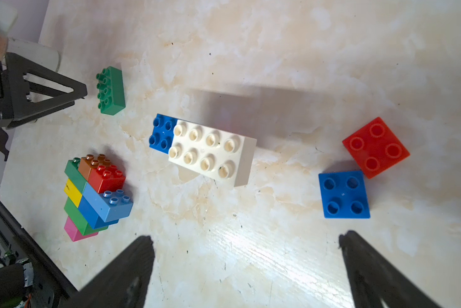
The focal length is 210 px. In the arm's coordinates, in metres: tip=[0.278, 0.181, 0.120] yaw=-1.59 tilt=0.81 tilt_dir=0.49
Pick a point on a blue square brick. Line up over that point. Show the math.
Blue square brick: at (341, 185)
Where the gripper would land: (305, 213)
Offset right in the picture ≈ 0.034 m
Offset up in the picture ≈ 0.024 m
Picture right, in the arm's axes = (cos(yaw), sin(yaw)) = (cos(-1.59), sin(-1.59)) = (-0.019, -1.000)
Picture up, in the arm's axes = (-sin(yaw), cos(yaw)) = (1.000, -0.019)
Move = offset right × picture right + offset up × picture up = 0.034 × (-0.019, -1.000) + 0.024 × (1.000, -0.019) = (0.023, -0.034) m
Target = tip + move = (0.278, 0.181) + (0.023, -0.034) = (0.301, 0.147) m
Distance to move = √(0.023² + (-0.034)²) = 0.041 m
Lined up before the move (within 0.02 m)? 0.041 ≥ 0.02, so no
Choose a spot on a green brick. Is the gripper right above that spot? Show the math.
Green brick: at (110, 96)
Where the gripper would land: (305, 213)
Offset right in the picture ≈ -0.285 m
Offset up in the picture ≈ 0.143 m
Picture right, in the arm's axes = (cos(yaw), sin(yaw)) = (cos(-1.59), sin(-1.59)) = (-0.019, -1.000)
Picture up, in the arm's axes = (-sin(yaw), cos(yaw)) = (1.000, -0.019)
Move = offset right × picture right + offset up × picture up = -0.285 × (-0.019, -1.000) + 0.143 × (1.000, -0.019) = (0.148, 0.282) m
Target = tip + move = (0.278, 0.181) + (0.148, 0.282) = (0.426, 0.463) m
Distance to move = √(0.148² + 0.282²) = 0.318 m
Lined up (within 0.02 m)? 0.318 ≥ 0.02, so no
